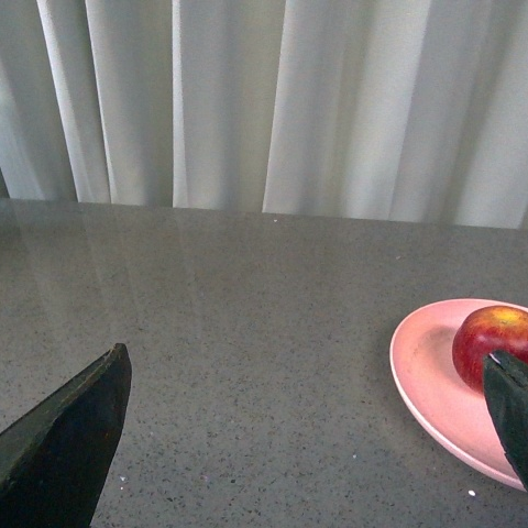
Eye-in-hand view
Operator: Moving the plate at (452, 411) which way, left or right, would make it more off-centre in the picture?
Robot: right
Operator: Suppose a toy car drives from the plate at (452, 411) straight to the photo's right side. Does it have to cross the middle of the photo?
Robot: no
